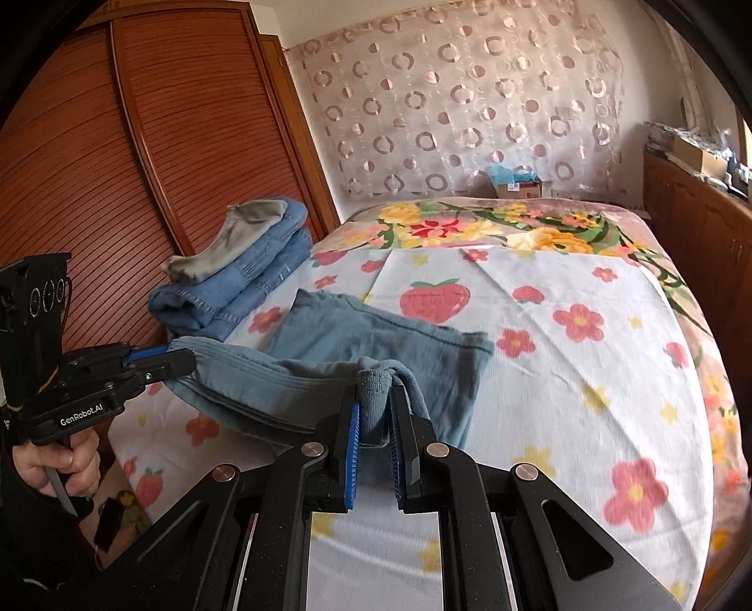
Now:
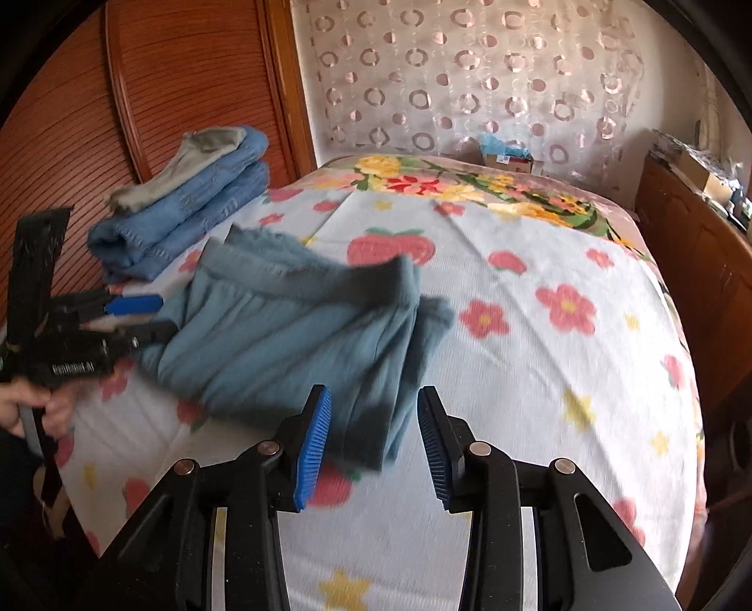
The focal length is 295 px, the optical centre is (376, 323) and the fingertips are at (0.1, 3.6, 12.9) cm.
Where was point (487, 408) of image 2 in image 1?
[525, 406]
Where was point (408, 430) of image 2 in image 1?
[470, 431]
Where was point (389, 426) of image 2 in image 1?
[454, 429]
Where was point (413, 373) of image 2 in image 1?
[470, 390]
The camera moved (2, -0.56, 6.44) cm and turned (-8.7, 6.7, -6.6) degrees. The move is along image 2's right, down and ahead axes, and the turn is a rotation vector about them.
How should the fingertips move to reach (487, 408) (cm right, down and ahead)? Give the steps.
Match in image 1: (525, 406)
Lens distortion: too large to triangulate
Depth ≈ 16.6 cm
Right of the camera ≈ 6.8 cm
Down from the camera ≈ 5.2 cm
Offset = (right, down, depth) - fingertips = (6.8, 5.2, 16.6) - (0.1, 3.6, 12.9) = (6.7, 1.6, 3.7) cm
Between the fingers? no
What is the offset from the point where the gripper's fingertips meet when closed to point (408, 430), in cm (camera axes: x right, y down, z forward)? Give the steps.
Match in image 1: (470, 431)
Lens distortion: too large to triangulate
Depth ≈ 15.7 cm
Right of the camera ≈ 1.8 cm
Down from the camera ≈ 6.0 cm
Offset = (right, down, depth) - fingertips = (1.8, 6.0, 15.7) - (0.1, 3.6, 12.9) = (1.7, 2.4, 2.8) cm
Between the fingers? no
